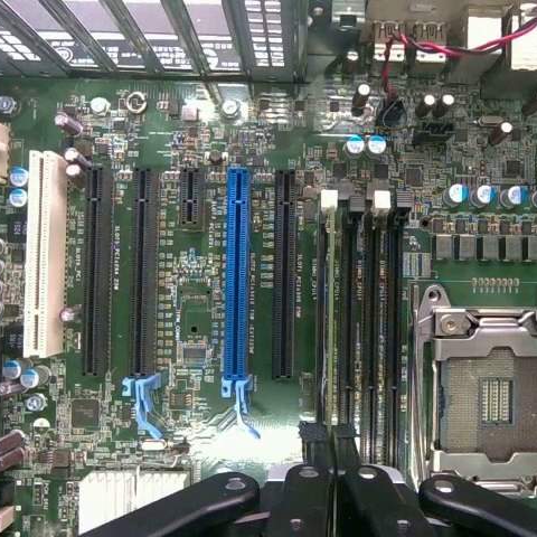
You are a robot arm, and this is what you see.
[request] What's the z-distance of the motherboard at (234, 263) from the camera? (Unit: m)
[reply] Looks like 0.191 m.
